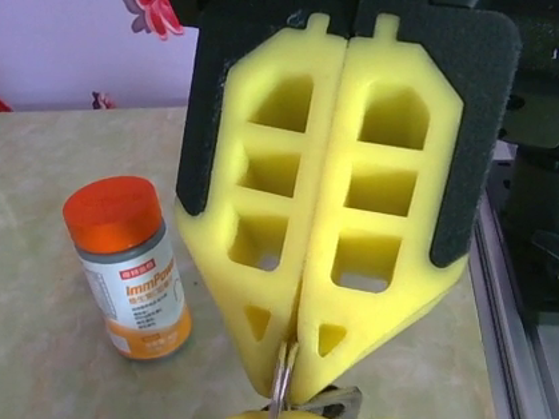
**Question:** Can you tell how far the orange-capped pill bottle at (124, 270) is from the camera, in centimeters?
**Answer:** 28 cm.

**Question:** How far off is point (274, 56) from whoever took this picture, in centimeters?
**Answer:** 9 cm.

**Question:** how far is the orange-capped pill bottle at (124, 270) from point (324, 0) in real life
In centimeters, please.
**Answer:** 22 cm.

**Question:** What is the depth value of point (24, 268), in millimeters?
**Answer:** 422 mm.

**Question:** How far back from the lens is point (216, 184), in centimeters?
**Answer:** 9 cm.

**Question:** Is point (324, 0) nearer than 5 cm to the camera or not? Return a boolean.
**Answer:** False

